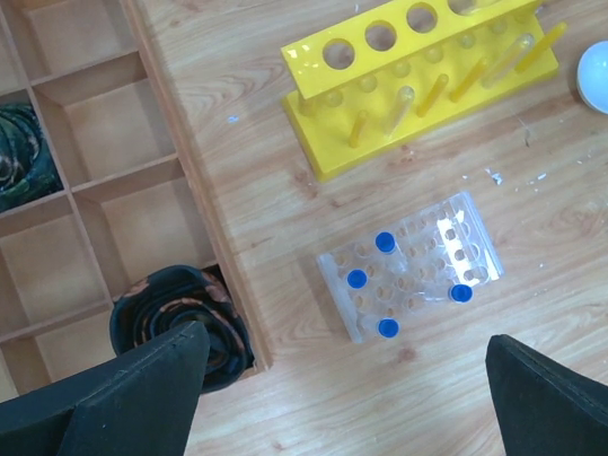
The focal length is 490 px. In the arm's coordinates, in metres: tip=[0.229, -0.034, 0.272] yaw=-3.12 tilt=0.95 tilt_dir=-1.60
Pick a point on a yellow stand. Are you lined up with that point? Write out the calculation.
Yellow stand: pixel (372, 70)
Spot straight below the gripper: (325, 321)
Offset right in the image ≈ 0.026 m
Offset up in the image ≈ 0.170 m
Image right, in the arm's axes = (cos(yaw), sin(yaw)) = (cos(-3.12), sin(-3.12)) = (-1.000, -0.022)
Image up, in the arm's axes = (-sin(yaw), cos(yaw)) = (0.022, -1.000)
Move = offset right × image right + offset up × image up = 0.026 × (-1.000, -0.022) + 0.170 × (0.022, -1.000) = (-0.022, -0.171) m
New position = tip + move = (0.229, -0.034) + (-0.022, -0.171) = (0.207, -0.205) m
Length of the move = √((-0.022)² + (-0.171)²) = 0.172 m
Lined up (within 0.02 m)? 0.172 ≥ 0.02, so no
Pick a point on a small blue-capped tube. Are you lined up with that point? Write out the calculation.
Small blue-capped tube: pixel (459, 292)
Spot straight below the gripper: (325, 321)
Offset right in the image ≈ 0.091 m
Offset up in the image ≈ 0.022 m
Image right, in the arm's axes = (cos(yaw), sin(yaw)) = (cos(-3.12), sin(-3.12)) = (-1.000, -0.022)
Image up, in the arm's axes = (-sin(yaw), cos(yaw)) = (0.022, -1.000)
Move = offset right × image right + offset up × image up = 0.091 × (-1.000, -0.022) + 0.022 × (0.022, -1.000) = (-0.091, -0.024) m
New position = tip + move = (0.229, -0.034) + (-0.091, -0.024) = (0.138, -0.058) m
Length of the move = √((-0.091)² + (-0.024)²) = 0.094 m
Lined up (within 0.02 m)? 0.094 ≥ 0.02, so no
